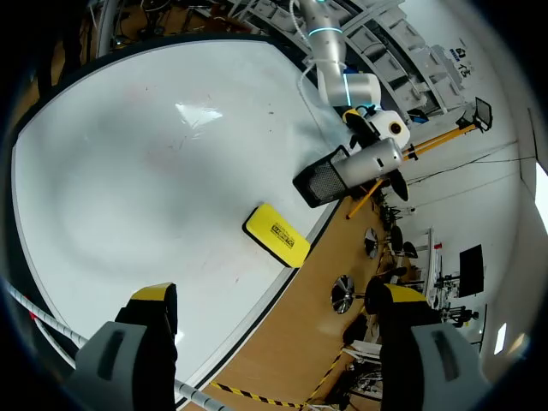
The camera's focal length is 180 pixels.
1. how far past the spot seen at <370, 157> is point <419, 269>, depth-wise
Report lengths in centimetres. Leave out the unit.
255.8
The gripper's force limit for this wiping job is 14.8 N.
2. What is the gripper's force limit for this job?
14.8 N
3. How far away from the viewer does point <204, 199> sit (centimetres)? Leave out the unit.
24.2
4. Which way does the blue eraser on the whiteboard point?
The eraser is yellow, not blue.
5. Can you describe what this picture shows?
A wrist camera looks past two gripper fingers at a white board with a yellow and black block on it, with another robot arm and a black mesh container nearby in a cluttered workspace.
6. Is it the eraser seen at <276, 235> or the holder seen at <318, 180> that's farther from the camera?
holder
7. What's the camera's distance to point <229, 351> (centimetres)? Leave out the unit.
19.8
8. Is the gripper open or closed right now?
It is open.
